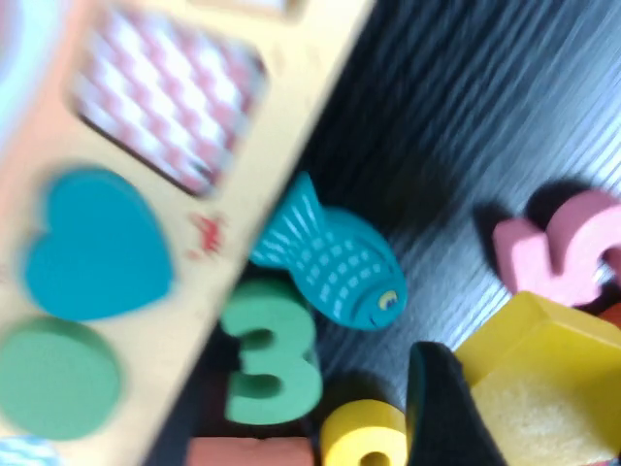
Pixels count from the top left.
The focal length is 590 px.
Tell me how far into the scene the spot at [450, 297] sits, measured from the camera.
15.8 centimeters
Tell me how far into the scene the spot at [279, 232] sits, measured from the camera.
13.8 centimeters
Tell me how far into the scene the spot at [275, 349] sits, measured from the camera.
15.1 centimeters
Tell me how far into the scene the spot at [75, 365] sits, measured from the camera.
14.8 centimeters
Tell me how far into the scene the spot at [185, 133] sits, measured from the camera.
13.2 centimeters
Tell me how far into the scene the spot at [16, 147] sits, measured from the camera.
12.8 centimeters
